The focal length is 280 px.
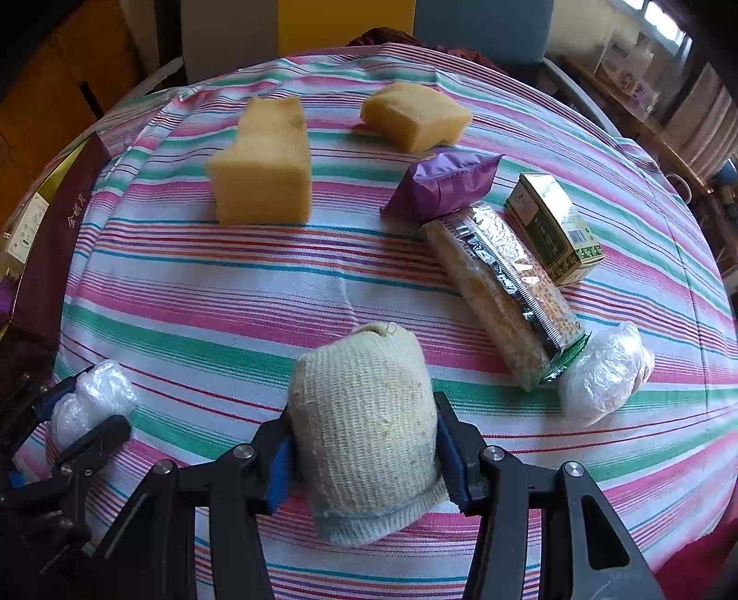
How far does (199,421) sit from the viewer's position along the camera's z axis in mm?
115

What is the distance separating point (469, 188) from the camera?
12.6 centimetres

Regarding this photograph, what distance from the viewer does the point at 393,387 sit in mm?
85

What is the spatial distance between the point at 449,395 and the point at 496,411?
25mm

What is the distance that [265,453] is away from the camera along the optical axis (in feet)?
0.245

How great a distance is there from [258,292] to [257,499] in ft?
0.342

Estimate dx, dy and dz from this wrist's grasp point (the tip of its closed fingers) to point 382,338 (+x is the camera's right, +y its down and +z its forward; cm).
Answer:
(0.4, -3.1, -3.2)

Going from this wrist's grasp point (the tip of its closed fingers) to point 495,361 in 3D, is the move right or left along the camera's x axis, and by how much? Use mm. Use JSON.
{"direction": "right", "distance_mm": 62}

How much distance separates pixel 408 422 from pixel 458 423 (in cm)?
2.1

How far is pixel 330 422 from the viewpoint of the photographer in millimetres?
80

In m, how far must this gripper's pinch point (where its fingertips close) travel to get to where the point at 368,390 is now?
0.049

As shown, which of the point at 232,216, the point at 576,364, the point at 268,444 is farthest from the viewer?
the point at 232,216

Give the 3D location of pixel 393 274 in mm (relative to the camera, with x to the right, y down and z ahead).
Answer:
(14, -25, 145)

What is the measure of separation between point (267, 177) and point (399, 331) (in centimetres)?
10.1

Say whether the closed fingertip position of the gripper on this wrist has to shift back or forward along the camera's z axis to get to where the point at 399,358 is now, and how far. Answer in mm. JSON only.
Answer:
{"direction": "back", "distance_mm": 38}

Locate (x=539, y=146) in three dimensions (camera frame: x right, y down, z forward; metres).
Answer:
(0.167, -0.170, 0.198)

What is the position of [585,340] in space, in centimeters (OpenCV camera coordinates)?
(11.7, 1.0, 11.9)

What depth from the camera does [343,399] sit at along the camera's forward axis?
8.2 cm

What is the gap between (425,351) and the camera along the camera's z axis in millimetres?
131

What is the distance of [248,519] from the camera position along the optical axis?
0.168 ft

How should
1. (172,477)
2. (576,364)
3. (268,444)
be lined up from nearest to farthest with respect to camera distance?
(172,477)
(268,444)
(576,364)

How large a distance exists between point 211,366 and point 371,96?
0.709ft

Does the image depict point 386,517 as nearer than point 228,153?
Yes

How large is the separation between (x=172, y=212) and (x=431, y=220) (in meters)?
0.177

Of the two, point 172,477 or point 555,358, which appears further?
point 555,358

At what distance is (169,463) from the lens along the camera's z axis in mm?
62

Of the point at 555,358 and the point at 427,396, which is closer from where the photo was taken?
the point at 427,396
